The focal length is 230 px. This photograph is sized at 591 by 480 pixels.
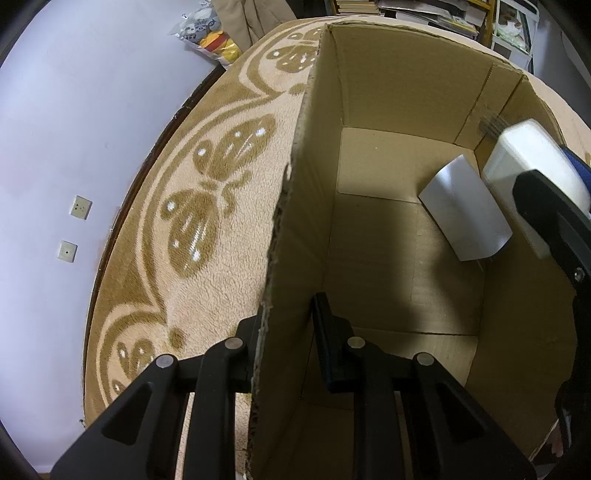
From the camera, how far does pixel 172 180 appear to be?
0.843ft

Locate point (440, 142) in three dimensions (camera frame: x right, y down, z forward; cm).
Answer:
(13.6, -9.0, 16.2)

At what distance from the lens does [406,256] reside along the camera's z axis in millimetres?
152

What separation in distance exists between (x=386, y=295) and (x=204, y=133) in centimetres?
28.4

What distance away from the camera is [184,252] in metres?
0.22

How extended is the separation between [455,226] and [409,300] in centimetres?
6.2

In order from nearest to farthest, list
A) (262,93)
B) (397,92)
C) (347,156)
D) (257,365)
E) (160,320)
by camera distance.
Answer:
(257,365) < (397,92) < (347,156) < (160,320) < (262,93)

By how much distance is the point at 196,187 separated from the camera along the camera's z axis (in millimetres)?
238

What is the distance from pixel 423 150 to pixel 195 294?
0.811 ft

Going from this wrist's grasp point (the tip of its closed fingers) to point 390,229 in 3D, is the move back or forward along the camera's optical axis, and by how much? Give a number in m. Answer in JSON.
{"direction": "forward", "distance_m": 0.029}

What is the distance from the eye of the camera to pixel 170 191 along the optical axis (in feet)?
0.83

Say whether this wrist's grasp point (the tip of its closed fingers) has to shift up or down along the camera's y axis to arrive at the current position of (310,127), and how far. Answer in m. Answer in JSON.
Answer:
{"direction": "up", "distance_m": 0.077}

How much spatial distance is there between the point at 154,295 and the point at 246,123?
0.23 meters

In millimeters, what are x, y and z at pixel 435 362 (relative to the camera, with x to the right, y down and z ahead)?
(51, 43, 61)

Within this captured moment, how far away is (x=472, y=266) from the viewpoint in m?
0.14

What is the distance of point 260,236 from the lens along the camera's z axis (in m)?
0.19

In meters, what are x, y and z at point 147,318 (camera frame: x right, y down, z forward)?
(-0.166, 0.089, 0.212)

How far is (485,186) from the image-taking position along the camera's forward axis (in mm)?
100

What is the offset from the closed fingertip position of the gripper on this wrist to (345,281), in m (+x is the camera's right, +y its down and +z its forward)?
(0.038, -0.006, 0.029)

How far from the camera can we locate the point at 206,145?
254 mm

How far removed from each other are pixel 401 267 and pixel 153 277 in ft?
0.82

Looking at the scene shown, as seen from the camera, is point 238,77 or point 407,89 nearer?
point 407,89

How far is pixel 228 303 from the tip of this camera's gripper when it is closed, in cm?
8.0

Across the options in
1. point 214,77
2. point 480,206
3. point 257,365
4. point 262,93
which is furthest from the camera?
point 214,77

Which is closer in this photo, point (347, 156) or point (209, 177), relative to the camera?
point (347, 156)

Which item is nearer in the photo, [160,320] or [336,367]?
[336,367]

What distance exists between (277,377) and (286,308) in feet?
0.10
